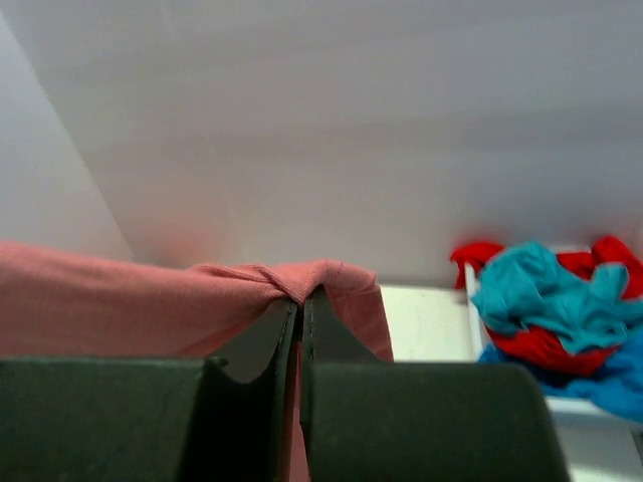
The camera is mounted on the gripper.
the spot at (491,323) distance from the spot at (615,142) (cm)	35
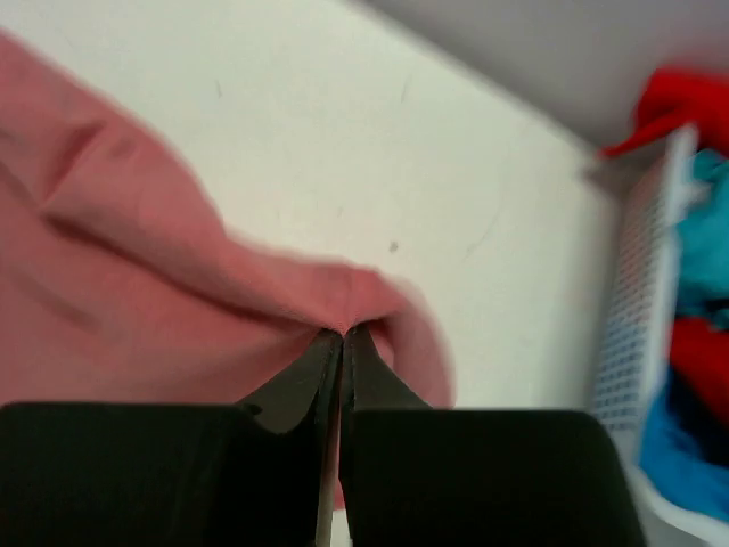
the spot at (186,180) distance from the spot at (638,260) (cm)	36
